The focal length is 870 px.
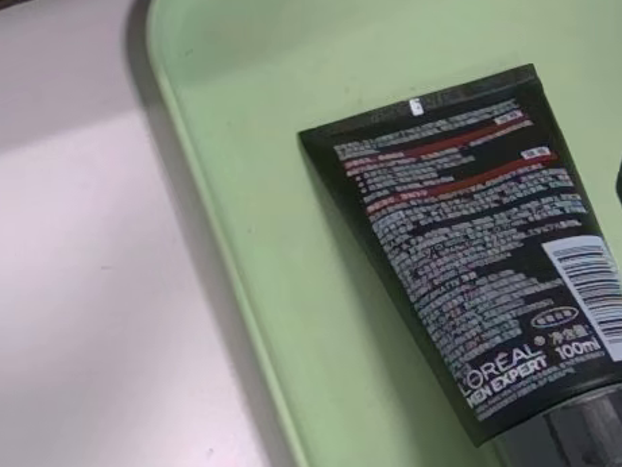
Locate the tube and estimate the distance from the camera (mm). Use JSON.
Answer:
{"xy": [487, 250], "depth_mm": 236}

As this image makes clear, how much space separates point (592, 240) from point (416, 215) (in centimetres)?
4.7

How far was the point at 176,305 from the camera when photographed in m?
0.26

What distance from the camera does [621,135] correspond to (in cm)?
28.0

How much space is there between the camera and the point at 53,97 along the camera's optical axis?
26.9 cm

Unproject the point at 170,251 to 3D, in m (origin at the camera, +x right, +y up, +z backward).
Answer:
(-0.043, -0.005, -0.260)

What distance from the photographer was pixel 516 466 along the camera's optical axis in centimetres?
21.7

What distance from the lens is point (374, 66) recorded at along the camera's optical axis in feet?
0.91

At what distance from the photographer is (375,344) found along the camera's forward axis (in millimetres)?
257

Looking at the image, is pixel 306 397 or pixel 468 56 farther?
pixel 468 56

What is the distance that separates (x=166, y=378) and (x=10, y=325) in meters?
0.05

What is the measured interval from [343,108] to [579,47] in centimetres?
8.0

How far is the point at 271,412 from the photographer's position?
25.2cm

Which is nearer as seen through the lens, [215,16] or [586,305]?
[586,305]

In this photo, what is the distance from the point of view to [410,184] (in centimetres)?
25.3

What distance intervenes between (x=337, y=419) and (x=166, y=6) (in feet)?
0.45

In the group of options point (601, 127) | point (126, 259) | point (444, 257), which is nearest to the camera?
point (444, 257)

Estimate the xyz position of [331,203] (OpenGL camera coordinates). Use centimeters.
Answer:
(0.5, 0.9, -26.6)
